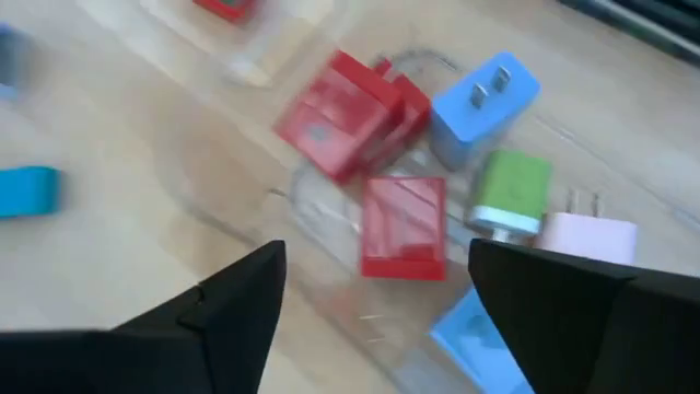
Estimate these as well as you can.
how far to the blue block at 465,124 from gripper tips in each direction
A rough figure will do. -> Estimate: 44 mm right, 28 mm up and 73 mm forward.
In this image, is the red block at 405,217 less than 30 mm from the tips of the fingers? (yes/no) -> No.
distance from camera to the blue plug at 27,182? A rough figure will do. -> Depth: 255 mm.
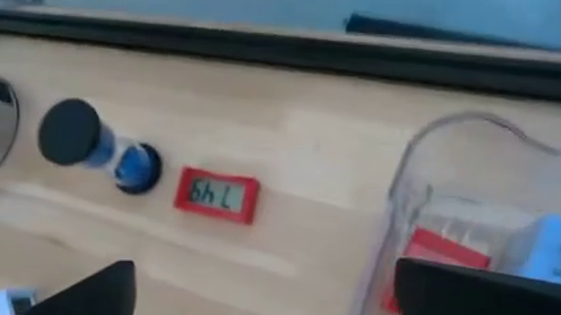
In this image, is the blue plug block at 555,252 less than 77 mm from the tips of the fingers? (yes/no) -> No.
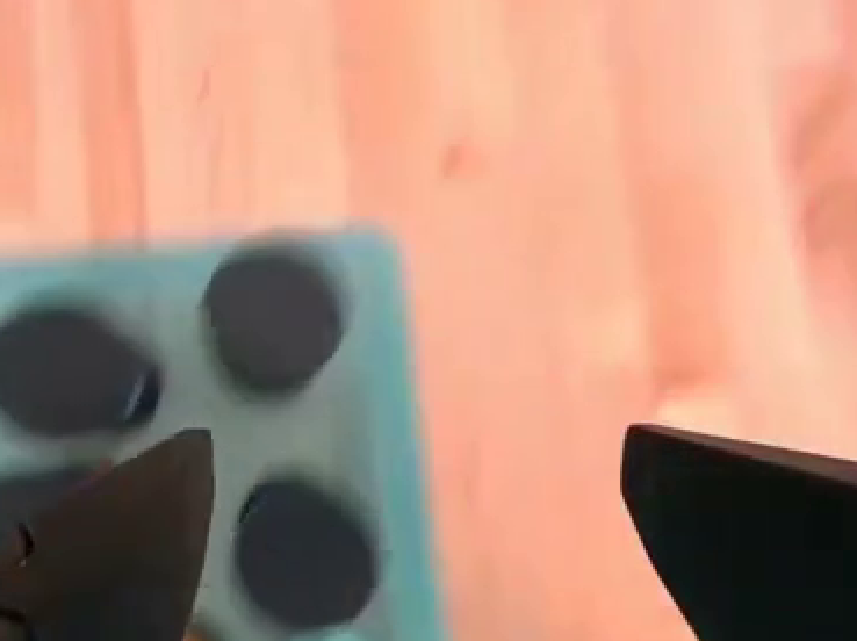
In this image, is the dark round-topped cylinder at 68,375 less than 400 mm from the tips of the fingers? (yes/no) -> Yes.
